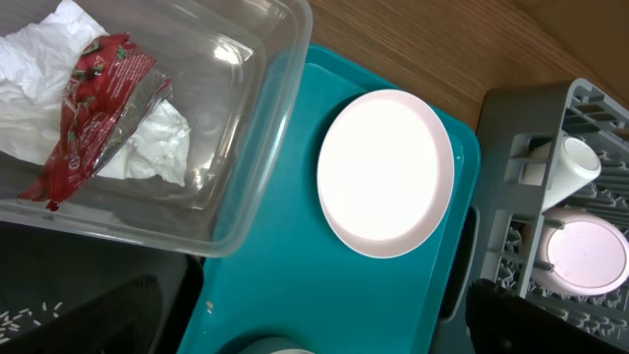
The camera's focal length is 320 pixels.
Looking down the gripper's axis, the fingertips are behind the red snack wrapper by 14.6 cm.
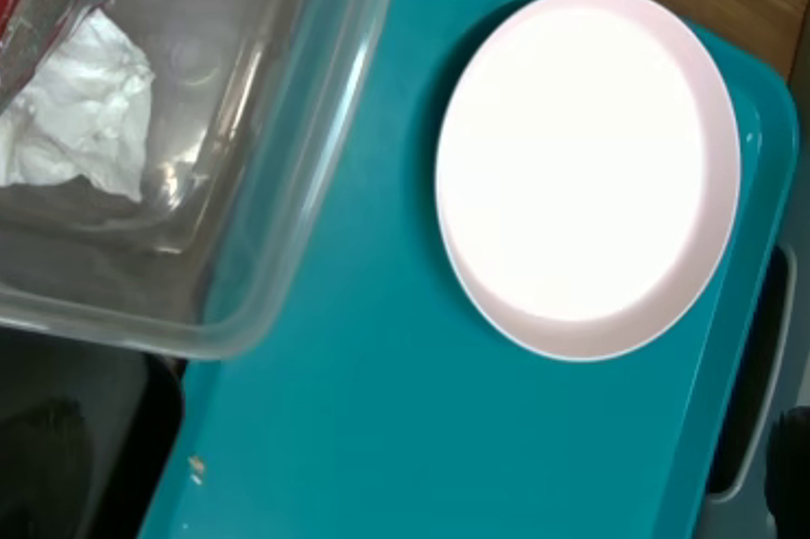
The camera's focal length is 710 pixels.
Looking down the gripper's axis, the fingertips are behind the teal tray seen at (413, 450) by 18.4 cm.
